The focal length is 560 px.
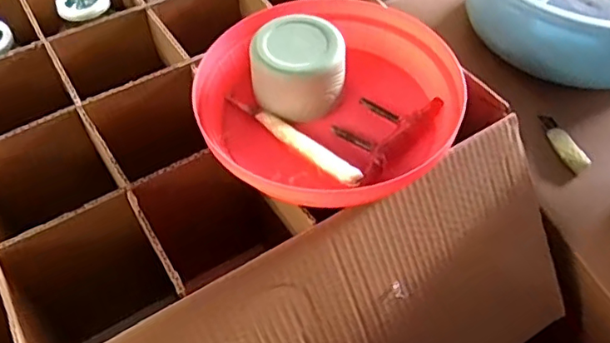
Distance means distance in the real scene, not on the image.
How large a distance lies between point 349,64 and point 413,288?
0.220 metres

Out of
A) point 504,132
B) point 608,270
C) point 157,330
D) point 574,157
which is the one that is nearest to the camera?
point 157,330

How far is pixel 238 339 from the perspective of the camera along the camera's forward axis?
17.43 inches

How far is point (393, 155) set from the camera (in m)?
0.475

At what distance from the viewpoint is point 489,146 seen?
522 mm

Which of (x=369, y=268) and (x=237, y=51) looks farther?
(x=237, y=51)

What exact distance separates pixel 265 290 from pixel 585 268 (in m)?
0.365

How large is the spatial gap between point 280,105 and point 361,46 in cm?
13.2

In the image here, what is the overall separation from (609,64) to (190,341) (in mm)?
573

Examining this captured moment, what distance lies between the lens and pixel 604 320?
0.586 metres

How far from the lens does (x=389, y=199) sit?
1.581ft

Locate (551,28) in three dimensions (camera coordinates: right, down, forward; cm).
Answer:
(28.9, -16.7, 65.2)

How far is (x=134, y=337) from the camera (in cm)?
41.6

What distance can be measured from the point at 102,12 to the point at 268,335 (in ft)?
1.429

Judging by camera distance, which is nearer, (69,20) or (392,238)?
(392,238)

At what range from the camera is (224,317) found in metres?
0.437

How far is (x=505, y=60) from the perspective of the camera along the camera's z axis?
78.8 centimetres

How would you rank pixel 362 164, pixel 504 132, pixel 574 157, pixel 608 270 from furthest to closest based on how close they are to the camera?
pixel 574 157 → pixel 608 270 → pixel 504 132 → pixel 362 164

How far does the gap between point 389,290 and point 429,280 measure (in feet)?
0.142

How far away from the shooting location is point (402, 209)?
490 mm

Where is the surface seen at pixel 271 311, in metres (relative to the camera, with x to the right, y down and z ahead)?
(-0.026, 0.112, 0.451)

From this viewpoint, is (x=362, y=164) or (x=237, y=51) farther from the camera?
(x=237, y=51)

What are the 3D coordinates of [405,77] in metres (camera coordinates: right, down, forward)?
(0.099, -0.092, 0.548)
